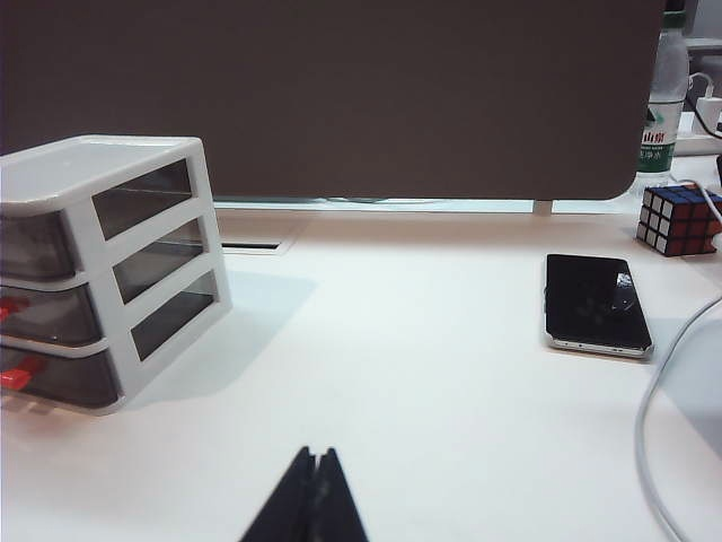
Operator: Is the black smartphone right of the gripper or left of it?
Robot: Right
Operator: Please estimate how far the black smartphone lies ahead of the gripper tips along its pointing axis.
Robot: About 12.0 inches
